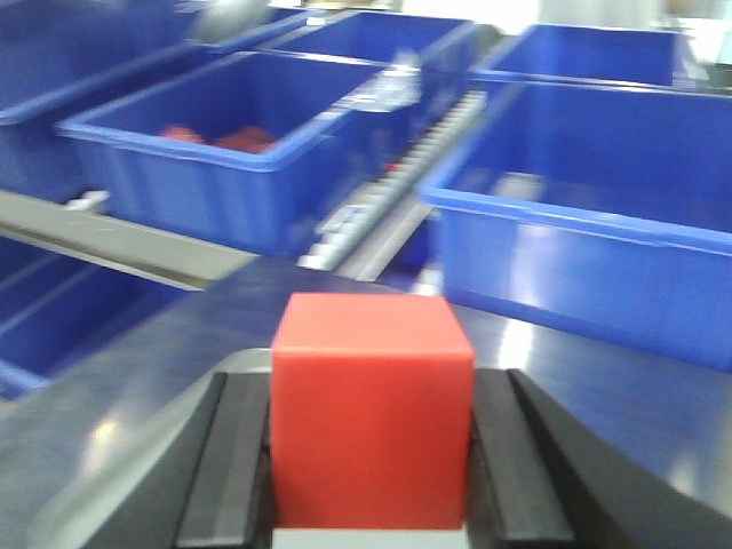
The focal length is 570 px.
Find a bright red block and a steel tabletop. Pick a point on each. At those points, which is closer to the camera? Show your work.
Bright red block: pixel (370, 411), depth ≈ 9.7 cm
Steel tabletop: pixel (172, 342), depth ≈ 57.0 cm
Comparison: 9.7 < 57.0
Closer to the camera: bright red block
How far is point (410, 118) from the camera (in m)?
1.05
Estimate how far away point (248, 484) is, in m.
0.09
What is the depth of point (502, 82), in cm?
92.1
